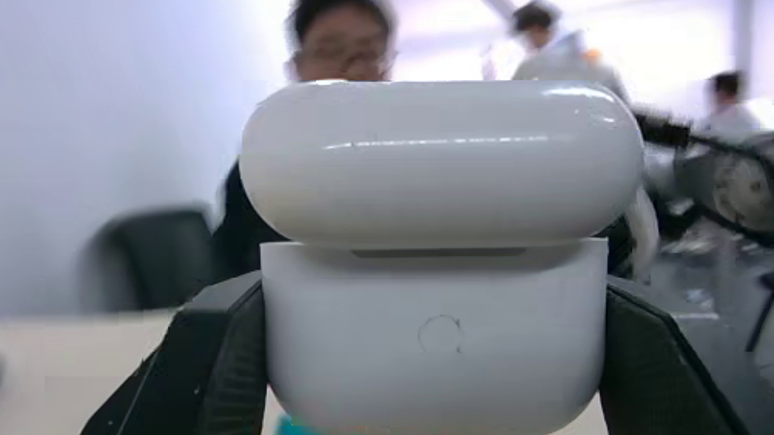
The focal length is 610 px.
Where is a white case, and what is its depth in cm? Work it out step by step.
Location: (440, 263)
Opposite edges: (266, 343), (602, 340)
Apparent span = √((602 - 266)² + (343 - 340)²) = 336 px
Physical span ≈ 4.9 cm
Depth = focal length × physical span / apparent span = 610 × 4.9 / 336 = 8.9 cm
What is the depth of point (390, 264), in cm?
8.6
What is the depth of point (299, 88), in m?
0.085
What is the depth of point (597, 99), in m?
0.080
